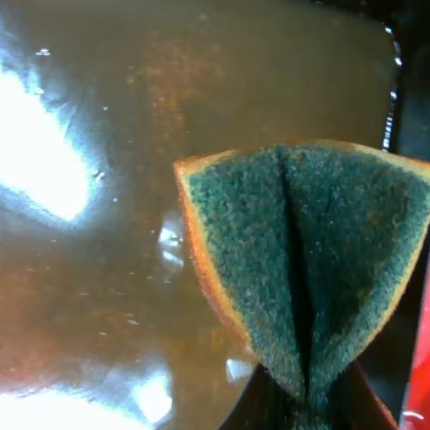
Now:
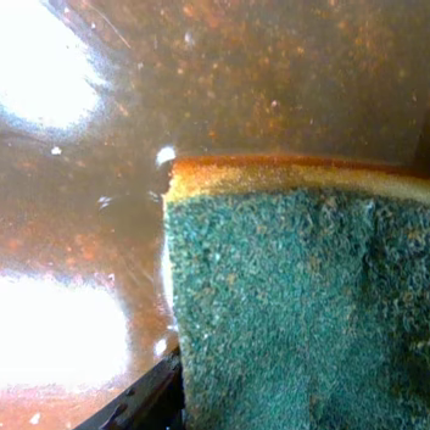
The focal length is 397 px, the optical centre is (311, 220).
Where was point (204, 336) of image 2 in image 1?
moved
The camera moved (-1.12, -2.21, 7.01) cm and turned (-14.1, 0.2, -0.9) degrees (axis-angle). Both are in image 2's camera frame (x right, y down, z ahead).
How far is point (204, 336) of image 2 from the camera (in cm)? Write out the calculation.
Same point in image 1: it moved, so can't triangulate
Depth by eye ~ 6.7 cm
